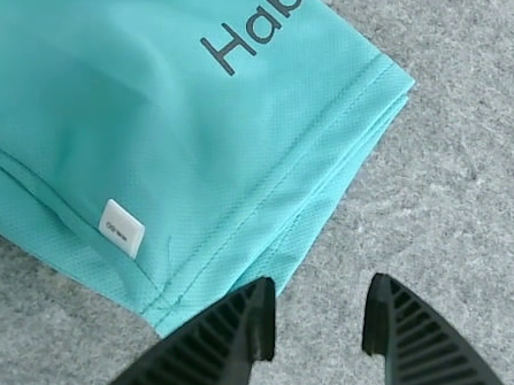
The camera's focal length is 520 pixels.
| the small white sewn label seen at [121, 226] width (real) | 1 centimeter |
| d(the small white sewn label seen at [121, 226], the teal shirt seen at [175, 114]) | 5 centimeters |
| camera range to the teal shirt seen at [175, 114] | 19 centimeters |
